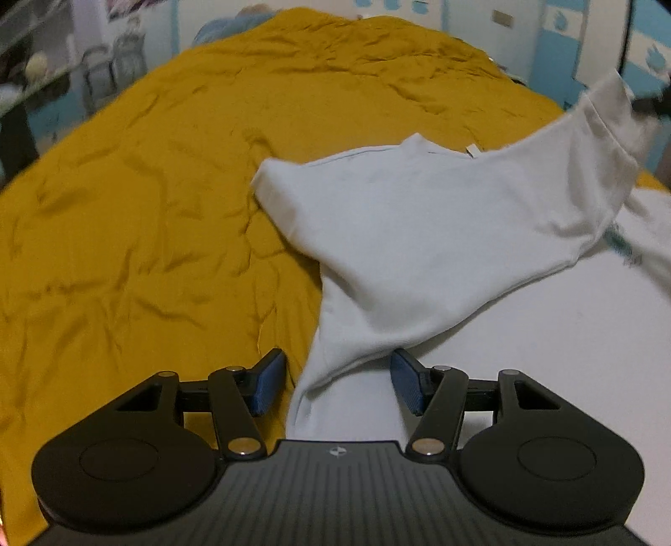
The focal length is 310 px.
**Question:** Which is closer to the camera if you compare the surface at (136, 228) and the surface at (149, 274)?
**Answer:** the surface at (149, 274)

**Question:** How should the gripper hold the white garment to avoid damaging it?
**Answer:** Pinch the fabric gently, without yanking

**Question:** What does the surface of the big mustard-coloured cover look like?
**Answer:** quilted and wrinkled

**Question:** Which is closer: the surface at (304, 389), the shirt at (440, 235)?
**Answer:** the surface at (304, 389)

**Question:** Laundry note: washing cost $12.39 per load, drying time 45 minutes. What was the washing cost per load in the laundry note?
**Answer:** $12.39

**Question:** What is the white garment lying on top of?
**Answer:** a yellow bedspread

